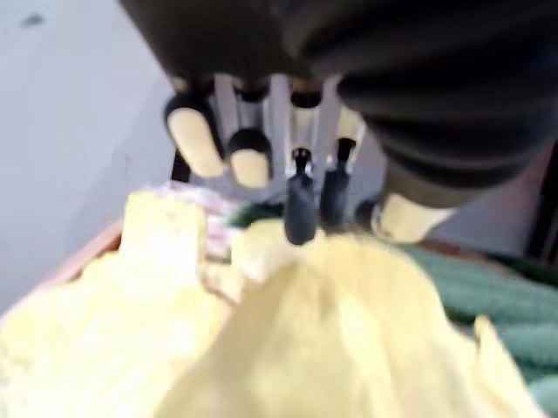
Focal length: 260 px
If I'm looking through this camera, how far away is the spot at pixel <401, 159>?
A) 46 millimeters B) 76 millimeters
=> B
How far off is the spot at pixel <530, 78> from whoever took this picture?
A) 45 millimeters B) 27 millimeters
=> A
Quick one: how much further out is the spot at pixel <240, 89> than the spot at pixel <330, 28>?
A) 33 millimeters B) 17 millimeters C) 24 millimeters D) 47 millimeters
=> D
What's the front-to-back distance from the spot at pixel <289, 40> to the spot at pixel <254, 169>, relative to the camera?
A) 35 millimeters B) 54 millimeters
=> B
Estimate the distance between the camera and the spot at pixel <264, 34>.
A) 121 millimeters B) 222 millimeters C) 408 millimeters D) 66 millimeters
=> D
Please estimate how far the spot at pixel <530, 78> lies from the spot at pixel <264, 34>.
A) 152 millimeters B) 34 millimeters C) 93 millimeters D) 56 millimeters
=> D
